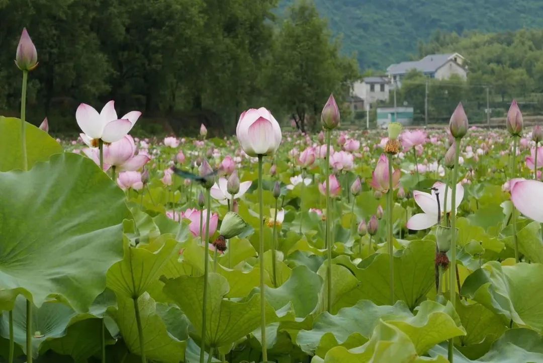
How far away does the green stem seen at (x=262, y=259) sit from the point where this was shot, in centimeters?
299.6 cm
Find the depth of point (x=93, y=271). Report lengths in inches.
105.0 in
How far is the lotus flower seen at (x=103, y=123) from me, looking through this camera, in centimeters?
365.6 cm
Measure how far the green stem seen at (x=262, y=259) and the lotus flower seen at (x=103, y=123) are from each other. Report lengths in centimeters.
98.2 cm
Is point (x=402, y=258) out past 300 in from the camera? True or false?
False
